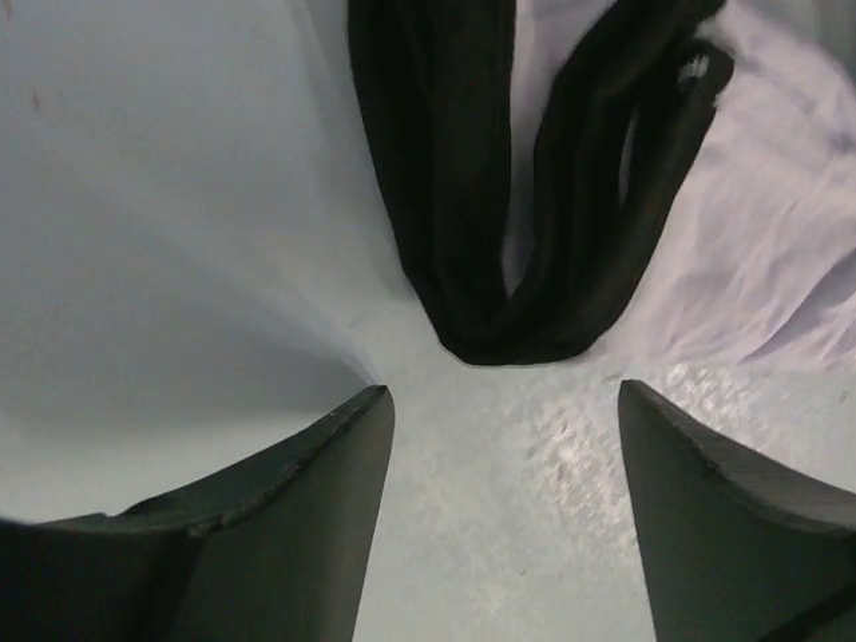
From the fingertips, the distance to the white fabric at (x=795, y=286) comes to 0.10m.
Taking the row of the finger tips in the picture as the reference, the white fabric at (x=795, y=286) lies above it.
